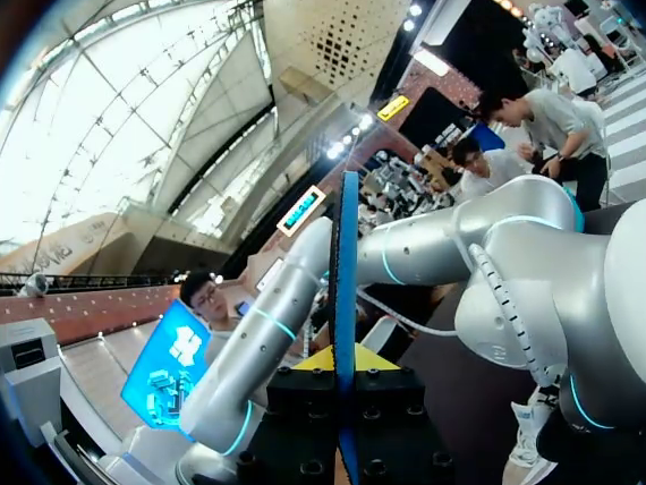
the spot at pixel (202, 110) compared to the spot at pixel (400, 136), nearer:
The spot at pixel (202, 110)
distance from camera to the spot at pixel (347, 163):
6.91 m
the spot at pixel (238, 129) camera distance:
5.54 m
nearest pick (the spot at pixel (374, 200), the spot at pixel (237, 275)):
The spot at pixel (374, 200)
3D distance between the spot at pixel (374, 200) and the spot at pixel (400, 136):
2.13 m
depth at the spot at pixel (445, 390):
0.53 m
